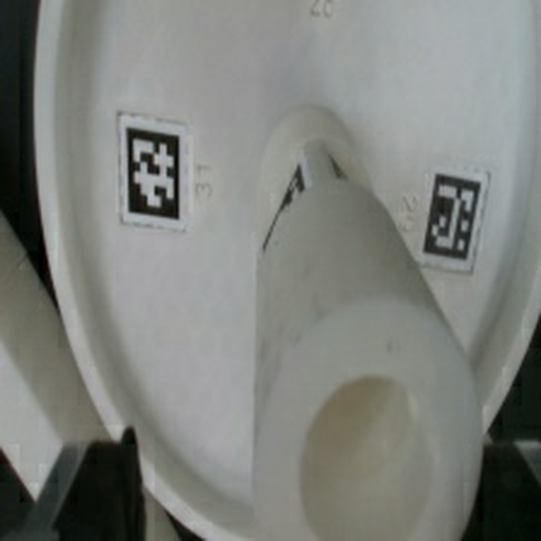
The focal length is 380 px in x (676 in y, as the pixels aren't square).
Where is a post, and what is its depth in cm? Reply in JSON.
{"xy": [363, 363], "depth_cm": 6.8}
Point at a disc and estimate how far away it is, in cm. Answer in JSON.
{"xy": [218, 291], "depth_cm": 16.5}
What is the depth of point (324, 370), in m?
0.068
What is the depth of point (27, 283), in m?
0.162
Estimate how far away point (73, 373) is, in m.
0.170
